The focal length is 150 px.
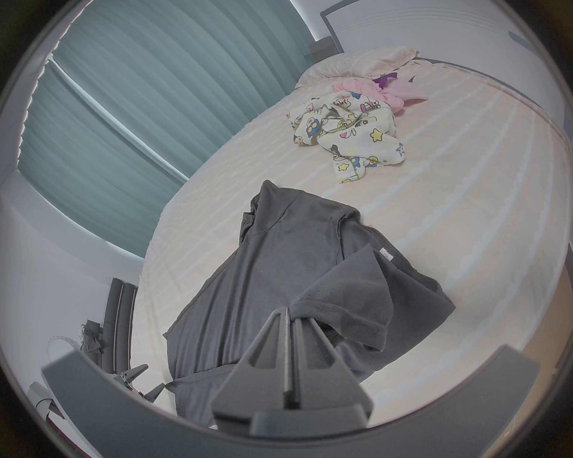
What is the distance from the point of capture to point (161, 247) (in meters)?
0.71

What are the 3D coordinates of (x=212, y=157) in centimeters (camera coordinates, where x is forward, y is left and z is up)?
(99.2, 53.1, 51.5)

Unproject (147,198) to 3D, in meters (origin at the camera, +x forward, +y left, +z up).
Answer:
(1.338, 1.528, 0.339)

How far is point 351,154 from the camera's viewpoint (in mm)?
270

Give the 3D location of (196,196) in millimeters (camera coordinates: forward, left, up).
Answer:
(729, 468, 169)

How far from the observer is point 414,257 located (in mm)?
164

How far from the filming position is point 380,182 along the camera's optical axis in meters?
0.24

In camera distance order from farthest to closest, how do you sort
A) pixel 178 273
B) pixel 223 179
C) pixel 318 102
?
pixel 223 179 → pixel 178 273 → pixel 318 102

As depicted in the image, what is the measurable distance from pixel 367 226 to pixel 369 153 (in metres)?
0.14

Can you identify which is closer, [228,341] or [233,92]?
[228,341]

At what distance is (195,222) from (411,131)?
29.32 inches

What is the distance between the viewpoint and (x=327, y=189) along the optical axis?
0.29 m

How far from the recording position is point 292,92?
0.87m

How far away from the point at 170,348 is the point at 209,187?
658 mm

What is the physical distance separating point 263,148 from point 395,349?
66.3 centimetres

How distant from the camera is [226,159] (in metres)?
0.76

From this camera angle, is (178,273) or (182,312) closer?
(182,312)

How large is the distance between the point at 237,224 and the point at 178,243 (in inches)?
15.05

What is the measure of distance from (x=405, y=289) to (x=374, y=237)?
3.28 inches

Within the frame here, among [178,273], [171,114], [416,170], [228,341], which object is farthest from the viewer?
[171,114]

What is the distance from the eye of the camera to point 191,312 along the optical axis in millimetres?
322

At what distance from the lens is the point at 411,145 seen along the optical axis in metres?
0.23
